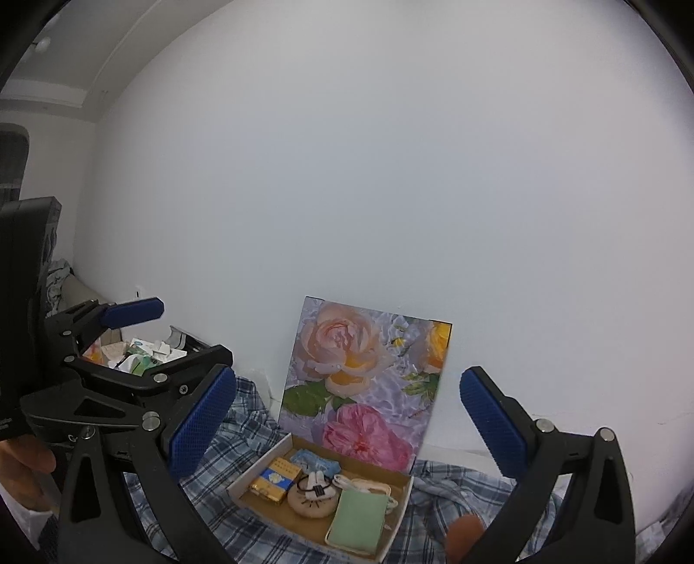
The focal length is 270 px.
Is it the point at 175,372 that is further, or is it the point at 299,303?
the point at 299,303

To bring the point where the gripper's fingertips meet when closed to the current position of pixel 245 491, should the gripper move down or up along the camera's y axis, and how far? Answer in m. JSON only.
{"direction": "down", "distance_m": 0.282}

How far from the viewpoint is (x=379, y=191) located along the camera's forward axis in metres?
0.521

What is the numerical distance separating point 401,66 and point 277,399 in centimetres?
91.0

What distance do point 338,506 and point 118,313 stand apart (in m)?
0.365

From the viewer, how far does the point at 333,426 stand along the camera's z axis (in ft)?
1.550

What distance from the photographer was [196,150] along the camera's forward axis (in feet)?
2.368

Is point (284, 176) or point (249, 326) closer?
point (284, 176)

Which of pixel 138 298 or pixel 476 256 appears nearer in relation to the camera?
pixel 476 256

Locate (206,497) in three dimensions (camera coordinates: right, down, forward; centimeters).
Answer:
(-21.9, 32.6, 27.9)

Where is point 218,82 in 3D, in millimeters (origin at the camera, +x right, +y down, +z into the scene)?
(-477, -779, 690)

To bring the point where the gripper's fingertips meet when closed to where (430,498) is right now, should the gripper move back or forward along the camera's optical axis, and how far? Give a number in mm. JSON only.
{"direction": "forward", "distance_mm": 191}

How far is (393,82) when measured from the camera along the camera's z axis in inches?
19.19

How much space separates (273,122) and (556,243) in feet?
2.432

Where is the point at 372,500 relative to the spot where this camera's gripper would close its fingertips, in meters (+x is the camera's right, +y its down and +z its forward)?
(0.037, 0.263, 0.162)

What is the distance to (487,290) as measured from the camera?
457 mm

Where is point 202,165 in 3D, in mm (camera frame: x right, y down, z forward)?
(-466, -403, 709)

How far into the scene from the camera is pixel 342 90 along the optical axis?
53.2 cm

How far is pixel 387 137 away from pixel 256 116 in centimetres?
40.8

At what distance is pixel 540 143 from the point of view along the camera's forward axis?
0.389 metres

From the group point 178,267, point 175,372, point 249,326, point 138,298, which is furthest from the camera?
point 138,298

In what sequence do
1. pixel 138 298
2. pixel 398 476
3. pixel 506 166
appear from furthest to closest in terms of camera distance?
pixel 138 298
pixel 506 166
pixel 398 476

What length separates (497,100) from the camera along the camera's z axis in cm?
40.9

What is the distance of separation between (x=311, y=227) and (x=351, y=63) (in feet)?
1.556

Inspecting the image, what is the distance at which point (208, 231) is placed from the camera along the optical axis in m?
0.699

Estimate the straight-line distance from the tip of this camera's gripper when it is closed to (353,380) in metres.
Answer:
0.377

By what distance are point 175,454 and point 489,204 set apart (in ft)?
1.821
